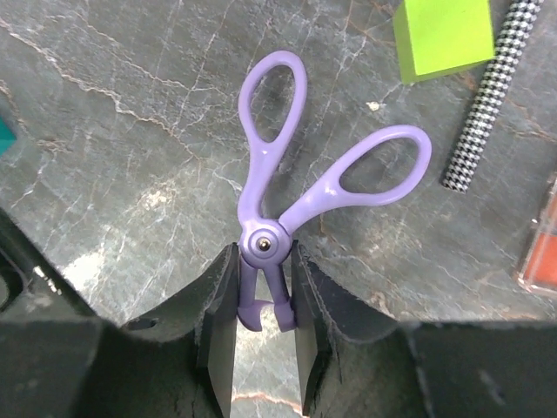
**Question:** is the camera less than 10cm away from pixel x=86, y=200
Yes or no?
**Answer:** No.

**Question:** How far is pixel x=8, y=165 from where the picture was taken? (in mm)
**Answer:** Looks like 174mm.

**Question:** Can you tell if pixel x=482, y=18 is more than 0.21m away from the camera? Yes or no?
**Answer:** No.

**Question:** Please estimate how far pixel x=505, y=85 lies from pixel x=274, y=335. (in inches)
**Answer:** That's roughly 5in.

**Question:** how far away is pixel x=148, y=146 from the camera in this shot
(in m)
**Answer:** About 0.16m from the camera.

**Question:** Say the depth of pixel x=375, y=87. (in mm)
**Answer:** I'd estimate 147mm.

